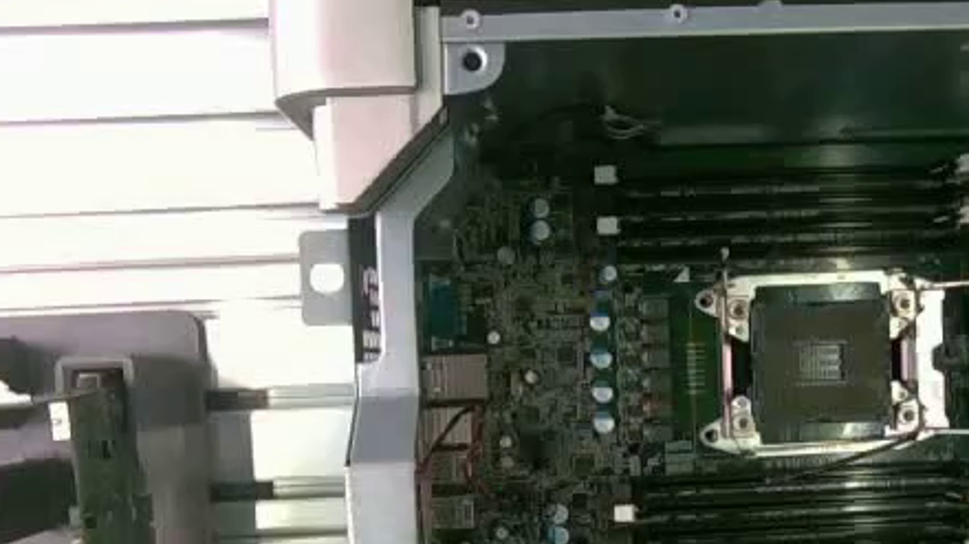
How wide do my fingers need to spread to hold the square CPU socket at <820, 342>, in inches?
That'd be about 2.3in.
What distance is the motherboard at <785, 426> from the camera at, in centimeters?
Looks like 36.1cm.
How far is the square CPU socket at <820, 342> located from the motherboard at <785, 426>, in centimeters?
3.8cm
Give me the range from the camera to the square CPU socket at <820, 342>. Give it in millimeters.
It's 360mm away.
